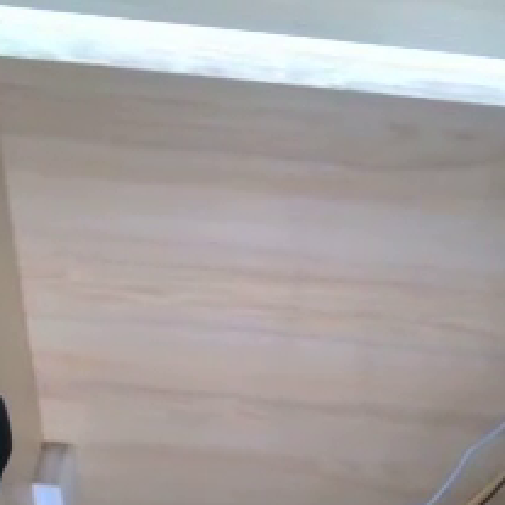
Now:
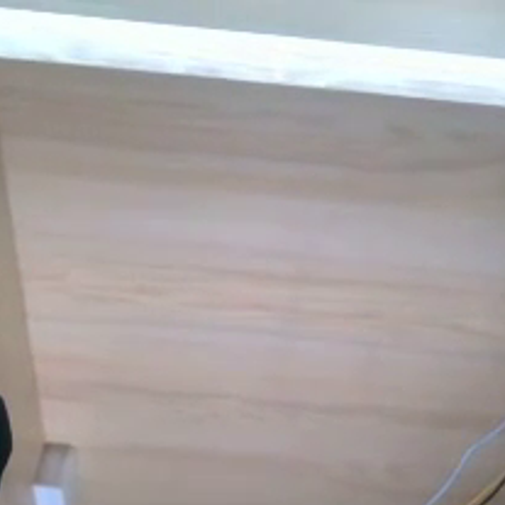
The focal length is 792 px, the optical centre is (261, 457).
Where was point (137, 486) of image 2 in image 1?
[136, 485]
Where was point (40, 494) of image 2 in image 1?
[38, 492]
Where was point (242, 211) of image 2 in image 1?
[242, 209]
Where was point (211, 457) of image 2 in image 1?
[210, 456]
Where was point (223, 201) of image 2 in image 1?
[222, 199]
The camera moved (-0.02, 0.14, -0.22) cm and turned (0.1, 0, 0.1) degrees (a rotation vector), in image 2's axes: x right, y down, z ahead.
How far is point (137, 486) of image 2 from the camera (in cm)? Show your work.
In image 1: (136, 485)
Lens distortion: small
With the camera's turn undone = (136, 485) rotated by (-0.1, 0, -0.1) degrees = (136, 487)
Parallax in x = 136 - 137 = -1 px, too small to triangulate
Depth ~ 108.2 cm
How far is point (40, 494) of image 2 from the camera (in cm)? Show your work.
In image 1: (38, 492)
Lens distortion: small
With the camera's turn undone = (38, 492) rotated by (-0.1, 0, -0.1) degrees = (38, 494)
Parallax in x = 38 - 40 = -2 px, too small to triangulate
Depth ~ 100.5 cm
